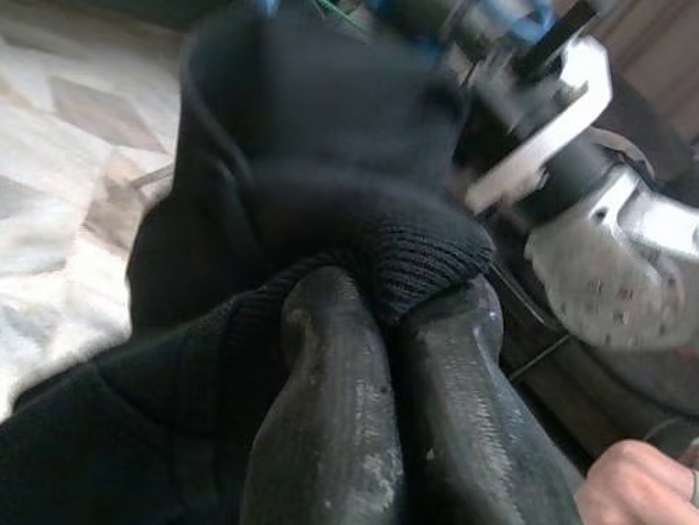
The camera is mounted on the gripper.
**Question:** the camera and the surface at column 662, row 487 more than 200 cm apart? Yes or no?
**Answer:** No

